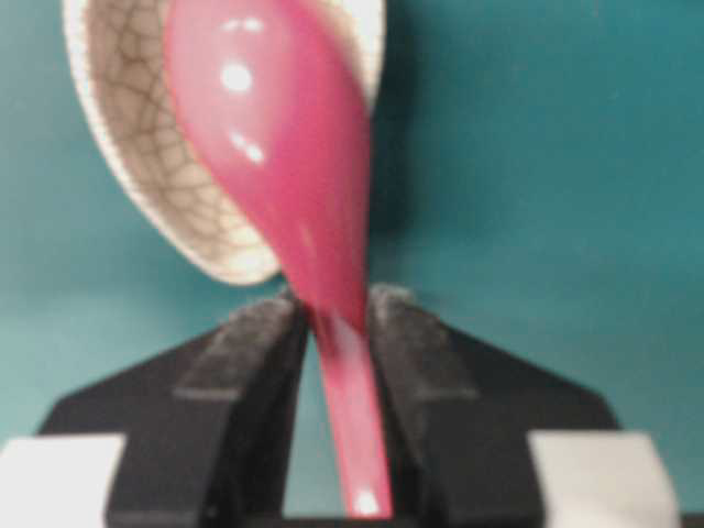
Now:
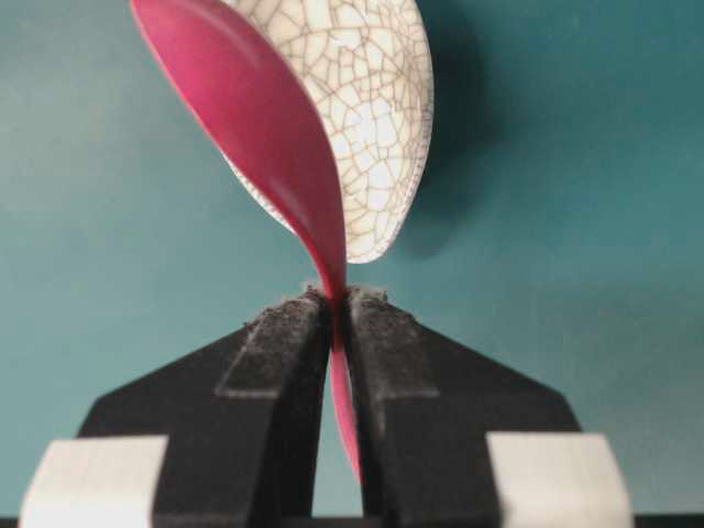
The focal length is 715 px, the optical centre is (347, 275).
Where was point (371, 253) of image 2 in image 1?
[248, 274]
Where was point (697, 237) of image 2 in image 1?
[574, 327]
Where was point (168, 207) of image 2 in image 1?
out of view
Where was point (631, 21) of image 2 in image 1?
[571, 88]
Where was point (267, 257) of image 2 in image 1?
[96, 243]
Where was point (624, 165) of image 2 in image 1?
[526, 236]
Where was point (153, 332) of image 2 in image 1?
out of view
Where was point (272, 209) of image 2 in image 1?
[132, 188]
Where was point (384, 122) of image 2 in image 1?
hidden
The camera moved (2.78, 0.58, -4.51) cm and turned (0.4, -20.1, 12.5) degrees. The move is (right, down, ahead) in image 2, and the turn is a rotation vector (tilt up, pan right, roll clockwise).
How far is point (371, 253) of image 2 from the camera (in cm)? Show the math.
Same point in image 1: (248, 274)
Lens distortion: small
Corrected for the turn = (248, 274) rotated by (-0.4, 20.1, -12.5) degrees = (503, 273)
Disparity in x = 503 - 371 = 132 px
Pixels from centre = 503 - 347 = 156 px
Depth = (focal length × move right - pixels from centre × move ahead) / disparity = (715 × 2.78 - 156 × (-4.51)) / 132 = (1987.7 - (-703.56)) / 132 = 2691.26 / 132 = 20.4 cm
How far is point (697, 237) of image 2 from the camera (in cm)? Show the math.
Same point in image 1: (574, 327)
Lens distortion: small
Corrected for the turn = (574, 327) rotated by (-0.4, 20.1, -12.5) degrees = (906, 251)
Disparity in x = 906 - 697 = 209 px
Pixels from centre = 906 - 347 = 559 px
Depth = (focal length × move right - pixels from centre × move ahead) / disparity = (715 × 2.78 - 559 × (-4.51)) / 209 = (1987.7 - (-2521.09)) / 209 = 4508.79 / 209 = 21.6 cm
